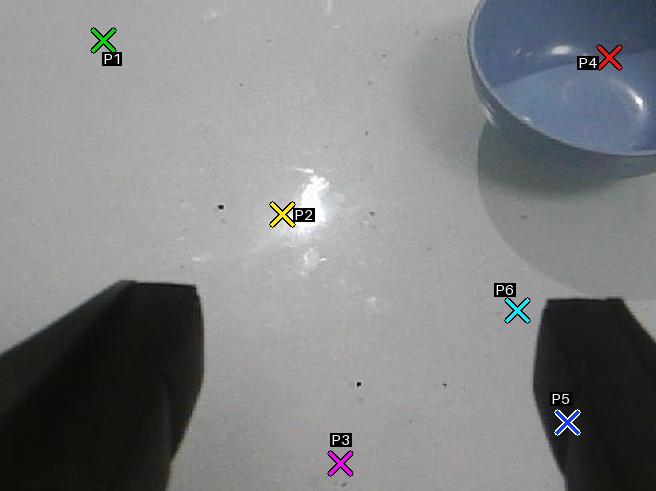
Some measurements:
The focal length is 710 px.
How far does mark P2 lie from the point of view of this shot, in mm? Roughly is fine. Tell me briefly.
Maybe 366 mm.

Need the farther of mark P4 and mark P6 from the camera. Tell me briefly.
Looks like mark P4.

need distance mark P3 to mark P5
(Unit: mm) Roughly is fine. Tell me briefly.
Approximately 226 mm.

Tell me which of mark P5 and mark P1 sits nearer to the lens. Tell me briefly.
Mark P5, it seems.

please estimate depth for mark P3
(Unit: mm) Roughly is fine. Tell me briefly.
Roughly 307 mm.

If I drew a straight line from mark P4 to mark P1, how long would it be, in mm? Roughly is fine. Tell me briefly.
It's about 302 mm.

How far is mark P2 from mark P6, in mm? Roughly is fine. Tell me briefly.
Roughly 126 mm.

